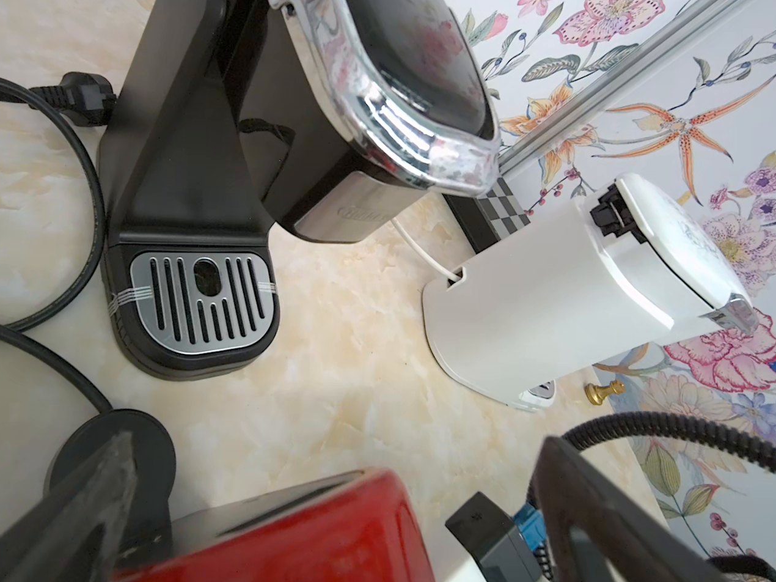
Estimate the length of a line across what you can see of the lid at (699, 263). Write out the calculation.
True size ≈ 16.9 cm
Opposite edges: (617, 177), (754, 320)
Size in the image = √((754 - 617)² + (320 - 177)²) = 198 px
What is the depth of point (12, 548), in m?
0.063
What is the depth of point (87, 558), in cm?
8.0
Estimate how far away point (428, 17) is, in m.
0.162
